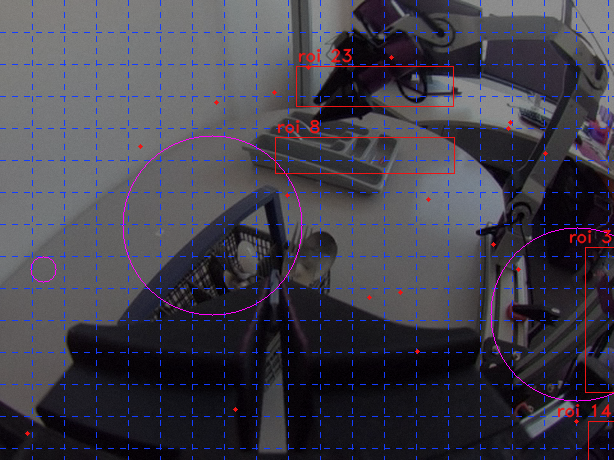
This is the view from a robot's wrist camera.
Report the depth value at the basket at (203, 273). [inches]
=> 14.4 inches
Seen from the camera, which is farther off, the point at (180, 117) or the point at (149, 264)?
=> the point at (180, 117)
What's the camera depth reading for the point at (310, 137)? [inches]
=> 32.5 inches
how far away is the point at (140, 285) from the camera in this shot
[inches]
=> 17.6 inches
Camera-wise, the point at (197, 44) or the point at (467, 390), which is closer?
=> the point at (467, 390)
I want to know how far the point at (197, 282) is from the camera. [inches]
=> 14.1 inches
